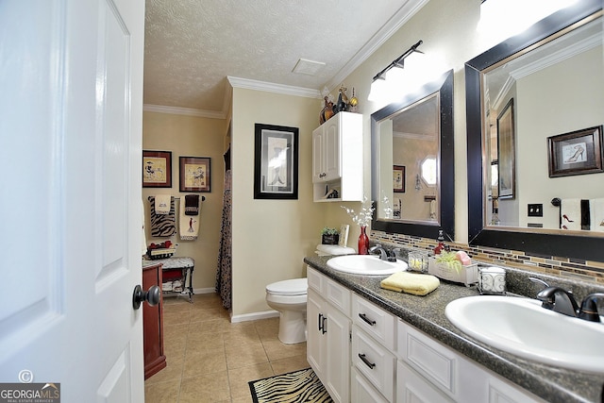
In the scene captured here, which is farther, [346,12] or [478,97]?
[346,12]

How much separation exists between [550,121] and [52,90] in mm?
1514

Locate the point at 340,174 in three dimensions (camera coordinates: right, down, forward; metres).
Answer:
(0.33, -0.24, 2.30)

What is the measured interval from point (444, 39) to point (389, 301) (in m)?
1.49

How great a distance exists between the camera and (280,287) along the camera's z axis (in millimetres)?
2400

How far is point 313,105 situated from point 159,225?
99.7 inches

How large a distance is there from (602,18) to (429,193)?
0.97m

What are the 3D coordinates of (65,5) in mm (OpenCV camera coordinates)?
(-395, -328, 445)

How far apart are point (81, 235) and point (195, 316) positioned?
2.94 m

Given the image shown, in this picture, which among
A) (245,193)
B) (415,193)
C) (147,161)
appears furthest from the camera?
(147,161)

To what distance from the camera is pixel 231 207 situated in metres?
2.86

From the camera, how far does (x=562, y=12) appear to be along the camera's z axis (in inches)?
39.5

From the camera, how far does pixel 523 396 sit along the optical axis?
0.61 metres

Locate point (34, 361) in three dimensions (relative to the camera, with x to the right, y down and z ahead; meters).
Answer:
(-0.36, 0.21, 0.36)

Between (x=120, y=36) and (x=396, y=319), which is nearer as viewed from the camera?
(x=120, y=36)

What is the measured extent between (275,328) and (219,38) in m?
2.68

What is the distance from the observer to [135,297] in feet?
2.59

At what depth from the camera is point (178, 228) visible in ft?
12.2

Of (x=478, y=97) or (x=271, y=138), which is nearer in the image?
(x=478, y=97)

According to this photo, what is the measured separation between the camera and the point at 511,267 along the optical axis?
118 cm

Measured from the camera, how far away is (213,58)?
7.93ft

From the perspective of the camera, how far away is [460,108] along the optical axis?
1453 millimetres

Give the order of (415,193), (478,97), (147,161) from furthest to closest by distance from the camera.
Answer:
(147,161)
(415,193)
(478,97)
